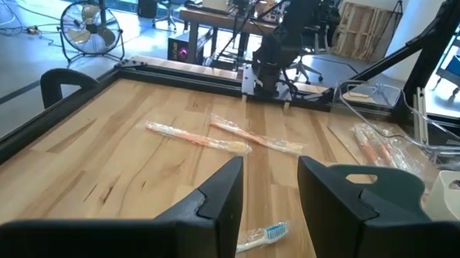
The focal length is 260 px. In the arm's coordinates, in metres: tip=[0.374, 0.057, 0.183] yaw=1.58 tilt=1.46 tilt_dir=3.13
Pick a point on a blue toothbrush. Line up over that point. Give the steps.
Blue toothbrush: pixel (262, 234)
Going straight down, the gripper lands: below the picture
Gap right in the picture ≈ 0.032 m
Gap up in the picture ≈ 0.121 m
Picture right, in the arm's axes = (cos(yaw), sin(yaw)) = (cos(1.58), sin(1.58)) = (-0.009, 1.000)
Picture up, in the arm's axes = (-sin(yaw), cos(yaw)) = (-1.000, -0.009)
Move = gap right × picture right + gap up × picture up = 0.032 × (-0.009, 1.000) + 0.121 × (-1.000, -0.009) = (-0.121, 0.031) m
New position = tip + move = (0.374, 0.057) + (-0.121, 0.031) = (0.253, 0.088) m
Distance to move = √((-0.121)² + 0.031²) = 0.125 m
Lined up already (within 0.02 m)? 0.125 ≥ 0.02, so no
